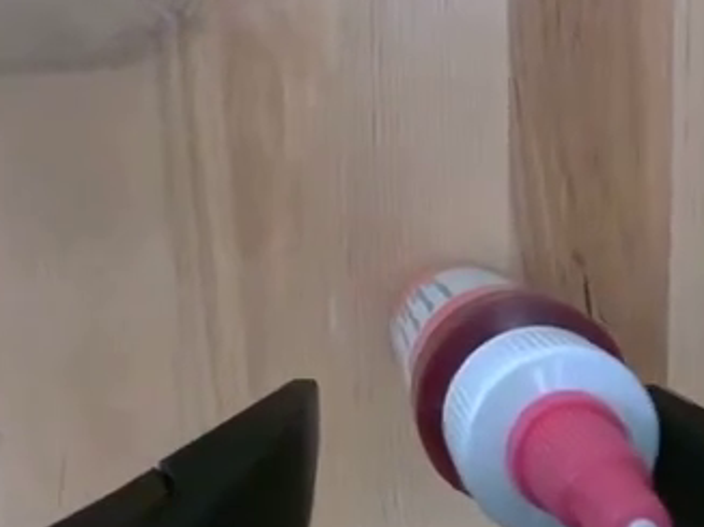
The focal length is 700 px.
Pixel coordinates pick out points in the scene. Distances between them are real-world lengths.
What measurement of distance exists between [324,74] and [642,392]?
0.395ft

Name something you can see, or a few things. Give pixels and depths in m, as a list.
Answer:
- red bottle [487,379]: 0.090 m

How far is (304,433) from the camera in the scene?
0.09 meters

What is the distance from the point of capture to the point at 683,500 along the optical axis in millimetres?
84

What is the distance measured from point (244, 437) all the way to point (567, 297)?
0.404 ft

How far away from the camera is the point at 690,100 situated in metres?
0.18

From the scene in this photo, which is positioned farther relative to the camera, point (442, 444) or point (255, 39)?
point (255, 39)

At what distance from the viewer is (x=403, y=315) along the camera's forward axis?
0.564ft

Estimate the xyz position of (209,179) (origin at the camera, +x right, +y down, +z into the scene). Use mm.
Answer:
(-35, -21, 181)

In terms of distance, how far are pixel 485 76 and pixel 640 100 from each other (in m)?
0.04

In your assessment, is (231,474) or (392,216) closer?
(231,474)

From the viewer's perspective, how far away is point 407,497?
188mm

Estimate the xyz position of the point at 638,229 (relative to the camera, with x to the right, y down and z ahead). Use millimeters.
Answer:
(78, -9, 182)

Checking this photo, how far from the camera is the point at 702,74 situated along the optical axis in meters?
0.18

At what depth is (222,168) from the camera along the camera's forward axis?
0.594 ft

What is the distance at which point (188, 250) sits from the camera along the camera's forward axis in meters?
0.18

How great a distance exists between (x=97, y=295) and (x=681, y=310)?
0.15 m
